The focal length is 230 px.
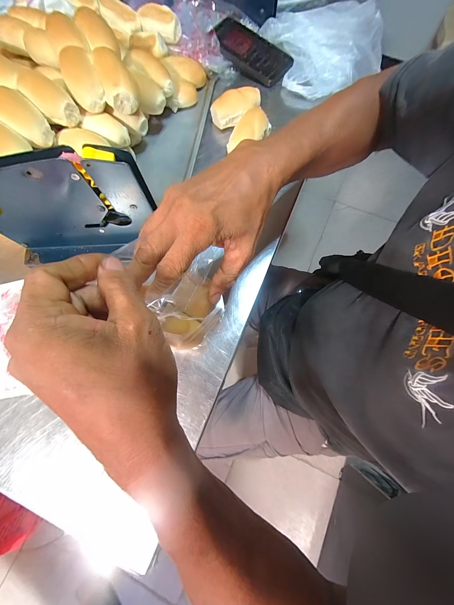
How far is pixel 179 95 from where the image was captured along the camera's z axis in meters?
0.395

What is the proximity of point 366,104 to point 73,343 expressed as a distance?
34.1 cm

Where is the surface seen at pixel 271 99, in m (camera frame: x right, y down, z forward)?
(0.082, -0.376, 0.426)

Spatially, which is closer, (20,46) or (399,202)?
(20,46)

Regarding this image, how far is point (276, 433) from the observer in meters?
0.461

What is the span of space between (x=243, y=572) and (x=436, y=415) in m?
0.163

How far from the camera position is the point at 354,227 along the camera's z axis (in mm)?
1123

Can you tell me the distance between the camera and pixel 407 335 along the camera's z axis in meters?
0.208

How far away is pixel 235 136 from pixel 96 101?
0.645ft

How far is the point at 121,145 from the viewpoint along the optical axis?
0.346m

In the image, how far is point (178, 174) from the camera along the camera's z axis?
1.284 ft

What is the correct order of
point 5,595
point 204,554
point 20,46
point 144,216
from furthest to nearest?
1. point 5,595
2. point 20,46
3. point 144,216
4. point 204,554

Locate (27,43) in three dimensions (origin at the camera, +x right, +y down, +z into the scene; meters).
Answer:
(-0.318, -0.414, 0.367)

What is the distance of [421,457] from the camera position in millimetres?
171

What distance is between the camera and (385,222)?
109.6 cm

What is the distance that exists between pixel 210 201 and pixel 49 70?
1.353ft

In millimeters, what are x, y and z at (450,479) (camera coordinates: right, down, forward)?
(148, 117, 152)

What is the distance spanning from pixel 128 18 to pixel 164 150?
0.268 metres

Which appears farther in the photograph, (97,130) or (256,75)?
(256,75)

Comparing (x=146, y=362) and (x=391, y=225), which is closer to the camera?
(x=146, y=362)

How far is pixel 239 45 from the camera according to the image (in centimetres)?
42.8

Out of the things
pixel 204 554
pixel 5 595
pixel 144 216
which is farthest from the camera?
pixel 5 595

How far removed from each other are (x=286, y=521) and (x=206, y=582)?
971 millimetres
